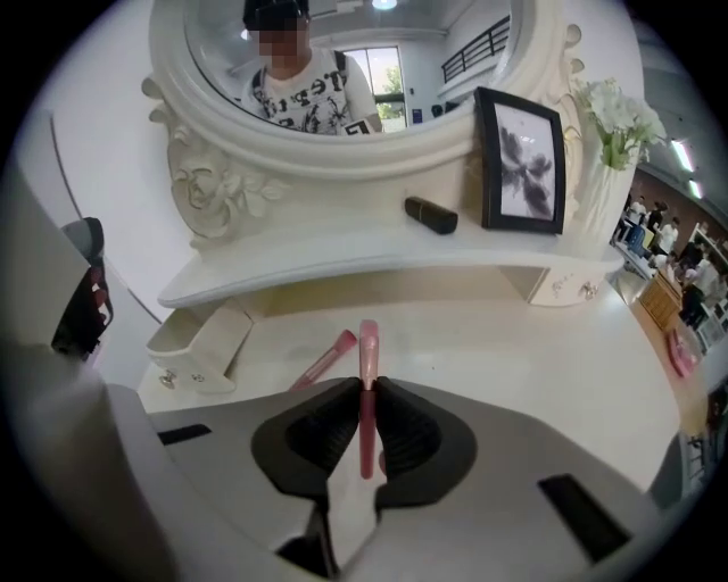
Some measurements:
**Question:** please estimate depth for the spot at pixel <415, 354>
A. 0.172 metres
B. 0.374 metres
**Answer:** A. 0.172 metres

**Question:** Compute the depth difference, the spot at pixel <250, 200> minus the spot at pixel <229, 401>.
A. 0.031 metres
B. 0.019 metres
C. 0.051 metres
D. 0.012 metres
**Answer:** C. 0.051 metres

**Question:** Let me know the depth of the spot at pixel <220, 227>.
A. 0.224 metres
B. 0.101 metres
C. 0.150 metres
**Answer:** A. 0.224 metres

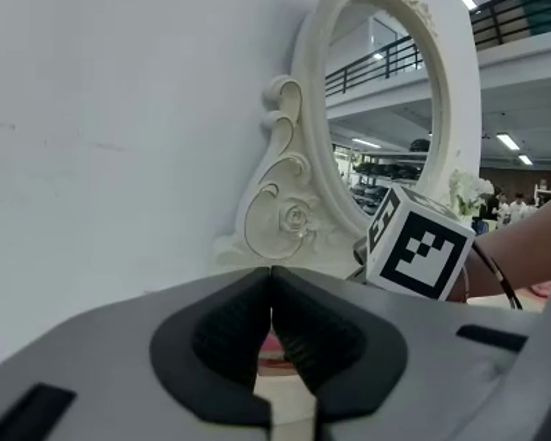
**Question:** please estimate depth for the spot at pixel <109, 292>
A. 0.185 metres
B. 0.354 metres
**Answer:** B. 0.354 metres

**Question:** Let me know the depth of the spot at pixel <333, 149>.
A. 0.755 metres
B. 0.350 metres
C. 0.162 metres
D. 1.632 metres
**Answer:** B. 0.350 metres

